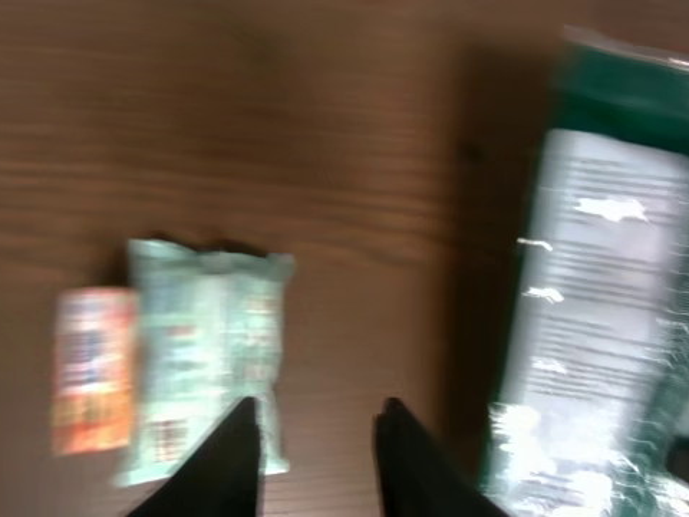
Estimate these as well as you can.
Say someone nudges the mint-green packet at pixel (632,260) straight toward the middle of the picture. Would it slide right or left? Answer in JSON.
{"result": "left"}
Would a robot be mistaken if it reported that the red packet at pixel (96,316) appears right of the mint-green packet at pixel (632,260) in the camera image? Answer in JSON.
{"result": "yes"}
